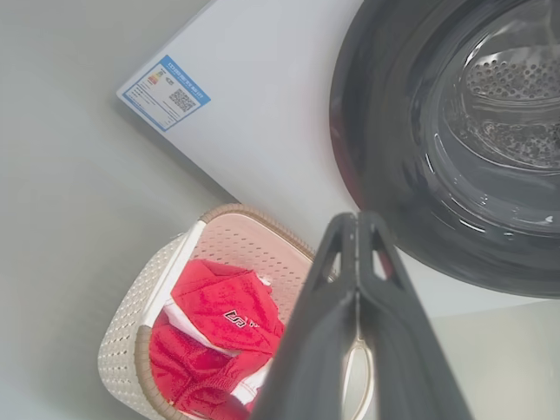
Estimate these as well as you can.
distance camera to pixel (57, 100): 55.6 centimeters
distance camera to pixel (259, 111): 50.8 centimeters
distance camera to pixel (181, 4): 73.7 centimeters
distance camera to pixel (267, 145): 54.3 centimeters
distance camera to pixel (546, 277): 44.9 centimeters
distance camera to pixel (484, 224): 46.4 centimeters
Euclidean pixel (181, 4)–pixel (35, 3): 23.2 centimeters
